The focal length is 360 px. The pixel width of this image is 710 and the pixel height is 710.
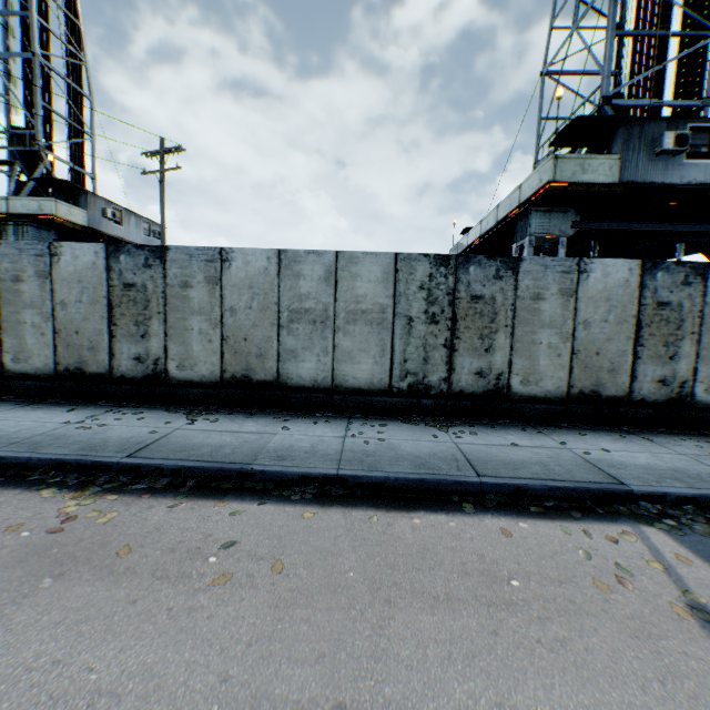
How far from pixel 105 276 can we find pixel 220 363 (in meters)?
3.04

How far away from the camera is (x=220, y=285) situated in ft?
24.6

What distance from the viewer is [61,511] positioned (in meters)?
3.85

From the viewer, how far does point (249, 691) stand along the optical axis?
207 centimetres

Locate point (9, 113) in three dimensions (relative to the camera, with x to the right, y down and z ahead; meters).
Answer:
(-22.45, -15.68, 23.06)

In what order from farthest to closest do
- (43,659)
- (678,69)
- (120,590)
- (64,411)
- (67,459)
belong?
(678,69)
(64,411)
(67,459)
(120,590)
(43,659)

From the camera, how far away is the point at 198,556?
322 cm

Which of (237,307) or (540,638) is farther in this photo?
(237,307)

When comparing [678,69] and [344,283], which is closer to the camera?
[344,283]

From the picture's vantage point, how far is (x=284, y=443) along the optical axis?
18.7 ft

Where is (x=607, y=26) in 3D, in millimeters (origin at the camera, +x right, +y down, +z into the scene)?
(9598, -12509, 13500)

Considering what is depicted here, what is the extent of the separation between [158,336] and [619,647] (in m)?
8.35

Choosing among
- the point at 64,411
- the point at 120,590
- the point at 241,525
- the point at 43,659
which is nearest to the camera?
the point at 43,659

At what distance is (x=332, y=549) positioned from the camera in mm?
3391

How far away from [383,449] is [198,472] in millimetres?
2670

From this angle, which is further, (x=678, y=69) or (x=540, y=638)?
(x=678, y=69)

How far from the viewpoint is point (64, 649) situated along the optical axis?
229 centimetres

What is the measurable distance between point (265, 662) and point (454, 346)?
6166mm

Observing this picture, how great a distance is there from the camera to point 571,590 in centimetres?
297

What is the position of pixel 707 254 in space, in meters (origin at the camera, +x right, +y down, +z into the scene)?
(17.04, -4.86, 17.17)

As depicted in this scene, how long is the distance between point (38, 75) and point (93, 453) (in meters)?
25.2

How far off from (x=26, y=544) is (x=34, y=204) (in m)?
19.2

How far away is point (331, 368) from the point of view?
7.55 meters
